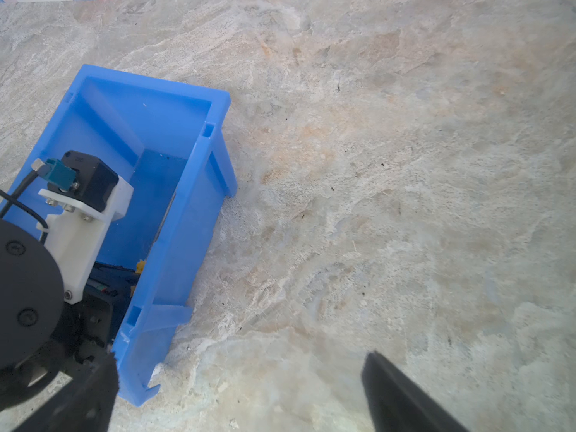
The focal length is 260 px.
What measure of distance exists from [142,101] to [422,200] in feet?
0.966

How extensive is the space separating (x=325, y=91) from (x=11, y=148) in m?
0.450

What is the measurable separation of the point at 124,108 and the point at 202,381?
26.6 cm

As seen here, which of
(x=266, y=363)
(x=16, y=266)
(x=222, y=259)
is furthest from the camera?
(x=222, y=259)

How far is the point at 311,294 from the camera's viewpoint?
0.268 m

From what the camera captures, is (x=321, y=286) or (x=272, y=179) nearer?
(x=321, y=286)

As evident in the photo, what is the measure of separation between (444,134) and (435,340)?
203mm

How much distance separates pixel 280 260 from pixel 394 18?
33.9cm

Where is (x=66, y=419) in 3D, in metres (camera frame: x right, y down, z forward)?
(-0.056, 0.049, 0.058)

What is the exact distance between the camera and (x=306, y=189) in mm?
301

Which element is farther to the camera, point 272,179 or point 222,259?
point 272,179

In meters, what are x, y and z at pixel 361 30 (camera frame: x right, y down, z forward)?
(0.094, -0.231, 0.370)

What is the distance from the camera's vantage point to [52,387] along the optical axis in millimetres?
229

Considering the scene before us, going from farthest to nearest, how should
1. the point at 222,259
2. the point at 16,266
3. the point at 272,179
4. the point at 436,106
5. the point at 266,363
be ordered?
the point at 436,106 > the point at 272,179 > the point at 222,259 > the point at 266,363 > the point at 16,266

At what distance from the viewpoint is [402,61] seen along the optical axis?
0.354 meters

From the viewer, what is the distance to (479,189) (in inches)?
11.96

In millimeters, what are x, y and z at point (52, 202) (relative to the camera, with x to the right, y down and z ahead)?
(-158, -8, 151)

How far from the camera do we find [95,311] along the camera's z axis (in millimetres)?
155

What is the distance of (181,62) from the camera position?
1.174 ft

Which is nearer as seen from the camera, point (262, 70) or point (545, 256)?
point (545, 256)

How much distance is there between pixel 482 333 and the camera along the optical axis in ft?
0.862

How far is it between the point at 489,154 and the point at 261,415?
13.22 inches

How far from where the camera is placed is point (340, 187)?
0.302 m
